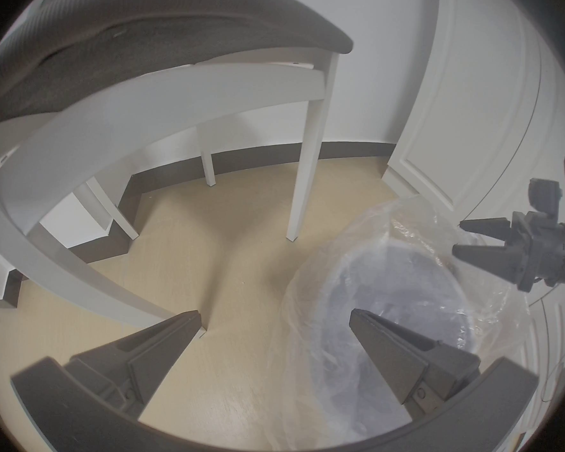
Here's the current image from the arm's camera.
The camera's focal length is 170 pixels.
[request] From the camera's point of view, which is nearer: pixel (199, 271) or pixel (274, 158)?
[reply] pixel (199, 271)
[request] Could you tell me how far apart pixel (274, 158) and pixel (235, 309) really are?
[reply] approx. 59.4 cm
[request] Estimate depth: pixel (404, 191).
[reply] approx. 63.4 cm
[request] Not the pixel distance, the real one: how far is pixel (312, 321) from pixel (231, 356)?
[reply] approx. 26.1 cm
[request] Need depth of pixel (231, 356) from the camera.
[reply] approx. 26.7 cm
